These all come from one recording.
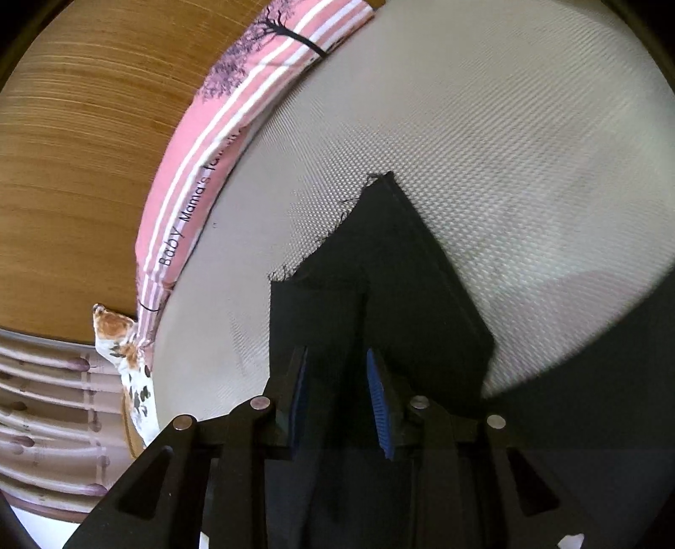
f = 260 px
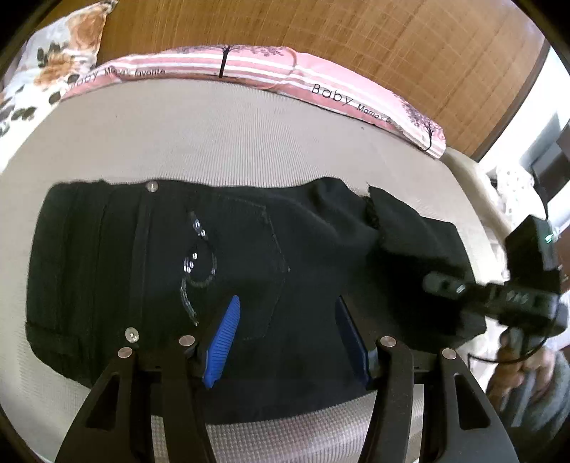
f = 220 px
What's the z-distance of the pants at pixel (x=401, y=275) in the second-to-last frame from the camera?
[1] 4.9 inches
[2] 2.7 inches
1
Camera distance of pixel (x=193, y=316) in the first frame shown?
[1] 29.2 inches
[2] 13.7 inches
2
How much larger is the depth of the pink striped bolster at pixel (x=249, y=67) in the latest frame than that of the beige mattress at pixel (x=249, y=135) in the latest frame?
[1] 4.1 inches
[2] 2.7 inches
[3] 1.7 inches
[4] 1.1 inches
3
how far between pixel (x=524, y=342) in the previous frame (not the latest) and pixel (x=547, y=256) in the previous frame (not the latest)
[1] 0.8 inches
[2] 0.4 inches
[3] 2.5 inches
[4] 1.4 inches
4
